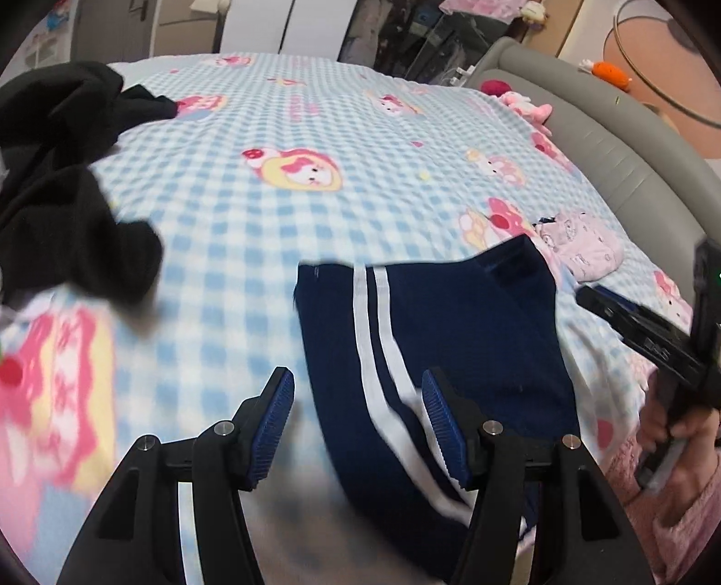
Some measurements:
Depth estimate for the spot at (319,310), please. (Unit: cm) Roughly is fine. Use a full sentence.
Looking through the camera, the spot at (319,310) is about 18 centimetres away.
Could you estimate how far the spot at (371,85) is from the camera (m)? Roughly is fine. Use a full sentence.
The range from the camera to the spot at (371,85) is 0.78 metres.
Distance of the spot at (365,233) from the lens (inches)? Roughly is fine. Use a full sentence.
The spot at (365,233) appears at a camera distance of 10 inches.
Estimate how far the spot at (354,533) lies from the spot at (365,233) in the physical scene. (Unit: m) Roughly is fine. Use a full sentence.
In the real scene, the spot at (365,233) and the spot at (354,533) are separated by 0.24 metres, point to point.
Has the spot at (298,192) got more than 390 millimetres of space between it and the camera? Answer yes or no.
No.
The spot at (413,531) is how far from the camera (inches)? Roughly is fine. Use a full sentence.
The camera sees the spot at (413,531) at a depth of 4 inches.
